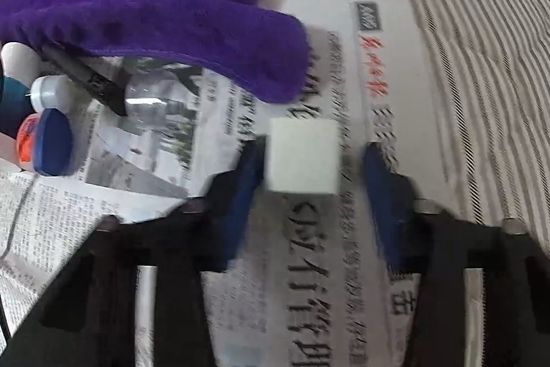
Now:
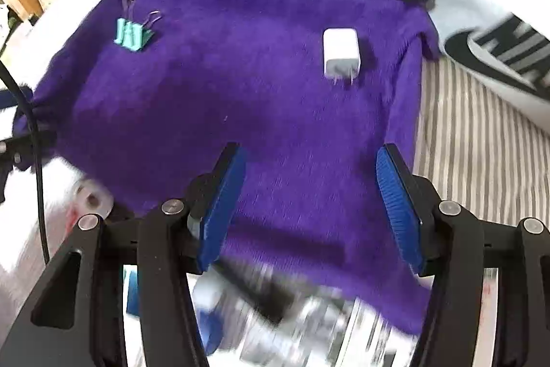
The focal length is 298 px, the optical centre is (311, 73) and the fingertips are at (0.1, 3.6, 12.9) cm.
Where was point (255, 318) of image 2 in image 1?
[103, 118]
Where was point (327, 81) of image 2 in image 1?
out of view
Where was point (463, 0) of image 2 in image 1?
out of view
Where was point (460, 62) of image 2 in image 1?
out of view
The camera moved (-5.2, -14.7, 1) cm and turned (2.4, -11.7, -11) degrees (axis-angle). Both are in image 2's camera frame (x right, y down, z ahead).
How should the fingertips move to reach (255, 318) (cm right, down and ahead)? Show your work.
Match in image 1: (103, 118)
Lens distortion: too large to triangulate
Depth ~ 14.1 cm
Right of the camera ~ -3.6 cm
Down from the camera ~ 15.7 cm
Offset = (right, down, depth) - fingertips = (-3.6, 15.7, 14.1) - (0.1, 3.6, 12.9) = (-3.7, 12.1, 1.2) cm
Between the fingers? no
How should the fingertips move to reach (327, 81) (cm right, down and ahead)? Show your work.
Match in image 1: out of view, so can't triangulate
Depth ~ 23.7 cm
Right of the camera = (x - centre x) * depth / focal length = (327 - 311) * 23.7 / 298 = 1.3 cm
Down from the camera = (y - centre y) * depth / focal length = (81 - 73) * 23.7 / 298 = 0.6 cm
Offset = (right, down, depth) - fingertips = (1.3, 0.6, 23.7) - (0.1, 3.6, 12.9) = (1.2, -3.0, 10.8) cm
Between the fingers? no
